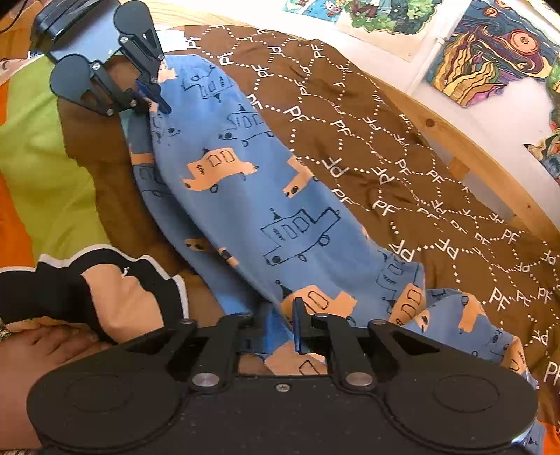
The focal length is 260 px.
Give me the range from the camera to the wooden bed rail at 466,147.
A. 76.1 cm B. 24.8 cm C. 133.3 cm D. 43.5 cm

D.

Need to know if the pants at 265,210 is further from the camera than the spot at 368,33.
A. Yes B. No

B.

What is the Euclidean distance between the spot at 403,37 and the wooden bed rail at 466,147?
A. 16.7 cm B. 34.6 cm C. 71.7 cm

B.

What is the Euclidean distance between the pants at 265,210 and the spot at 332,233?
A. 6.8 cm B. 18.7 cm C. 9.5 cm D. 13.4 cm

A.

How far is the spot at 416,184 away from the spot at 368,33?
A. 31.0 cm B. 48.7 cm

B.

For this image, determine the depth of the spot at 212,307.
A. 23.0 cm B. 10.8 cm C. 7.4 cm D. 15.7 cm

D.

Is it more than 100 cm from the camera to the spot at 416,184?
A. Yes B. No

B.

